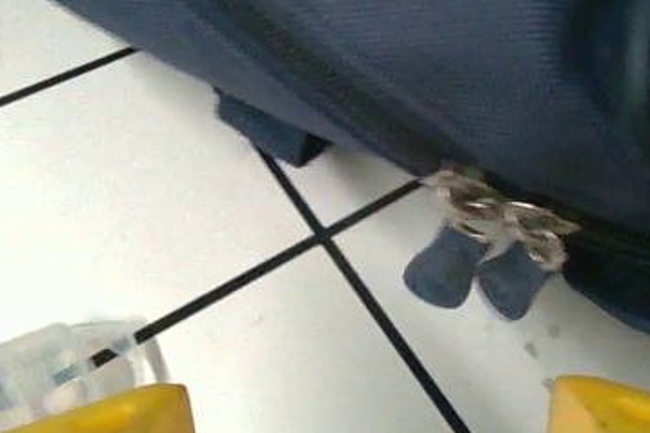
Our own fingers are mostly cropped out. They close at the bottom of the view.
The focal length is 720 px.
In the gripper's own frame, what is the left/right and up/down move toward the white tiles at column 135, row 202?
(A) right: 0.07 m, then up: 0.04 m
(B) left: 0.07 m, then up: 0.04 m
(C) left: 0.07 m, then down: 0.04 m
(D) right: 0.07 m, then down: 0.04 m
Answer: C
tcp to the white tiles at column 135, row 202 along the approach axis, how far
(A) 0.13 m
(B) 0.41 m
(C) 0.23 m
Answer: A
